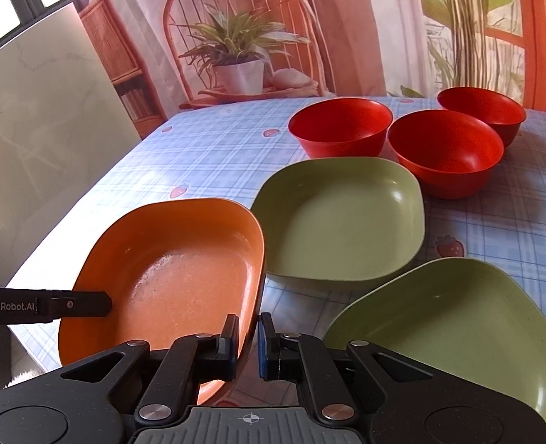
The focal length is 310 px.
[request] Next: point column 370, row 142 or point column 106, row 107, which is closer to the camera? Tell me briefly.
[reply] Should be point column 370, row 142.
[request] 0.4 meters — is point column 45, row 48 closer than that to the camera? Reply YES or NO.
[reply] NO.
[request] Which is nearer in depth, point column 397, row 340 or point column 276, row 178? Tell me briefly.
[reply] Going with point column 397, row 340.
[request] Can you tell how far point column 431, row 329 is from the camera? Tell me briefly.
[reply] The camera is 0.179 meters from point column 431, row 329.
